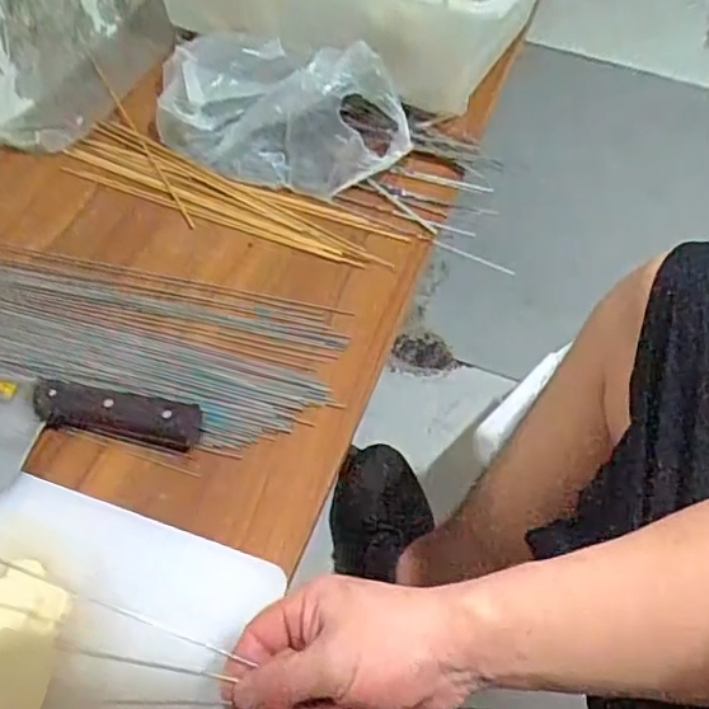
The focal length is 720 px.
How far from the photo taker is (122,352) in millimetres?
561

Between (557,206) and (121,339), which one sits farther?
(557,206)

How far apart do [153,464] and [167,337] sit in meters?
0.113

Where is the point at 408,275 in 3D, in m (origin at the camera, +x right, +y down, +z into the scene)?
(0.047, -0.069, 0.627)

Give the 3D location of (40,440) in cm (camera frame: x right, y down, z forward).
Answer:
(-22.2, 6.1, 50.9)

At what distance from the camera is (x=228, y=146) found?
0.679 metres

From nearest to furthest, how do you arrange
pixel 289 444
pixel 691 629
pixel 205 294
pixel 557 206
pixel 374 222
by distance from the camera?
1. pixel 691 629
2. pixel 289 444
3. pixel 205 294
4. pixel 374 222
5. pixel 557 206

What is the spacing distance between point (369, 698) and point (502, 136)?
1071mm

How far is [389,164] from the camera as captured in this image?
0.669 metres

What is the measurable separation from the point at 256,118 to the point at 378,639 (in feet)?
1.586

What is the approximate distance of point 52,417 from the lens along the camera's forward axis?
0.511 metres

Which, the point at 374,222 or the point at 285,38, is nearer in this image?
the point at 374,222

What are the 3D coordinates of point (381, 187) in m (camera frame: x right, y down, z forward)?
(0.026, -0.157, 0.678)

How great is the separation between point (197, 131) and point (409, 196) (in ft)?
0.693

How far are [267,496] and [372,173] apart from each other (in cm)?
32.3

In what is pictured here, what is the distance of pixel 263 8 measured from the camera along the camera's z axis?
0.745m

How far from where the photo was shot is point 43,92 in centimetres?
71.6

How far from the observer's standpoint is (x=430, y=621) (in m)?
0.357

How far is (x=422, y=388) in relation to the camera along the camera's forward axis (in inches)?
35.72

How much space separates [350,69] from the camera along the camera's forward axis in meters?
0.660

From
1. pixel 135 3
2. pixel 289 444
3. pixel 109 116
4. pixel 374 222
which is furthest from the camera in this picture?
pixel 135 3

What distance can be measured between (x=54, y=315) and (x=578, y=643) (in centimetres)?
45.2

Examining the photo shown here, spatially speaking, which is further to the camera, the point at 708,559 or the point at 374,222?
the point at 374,222
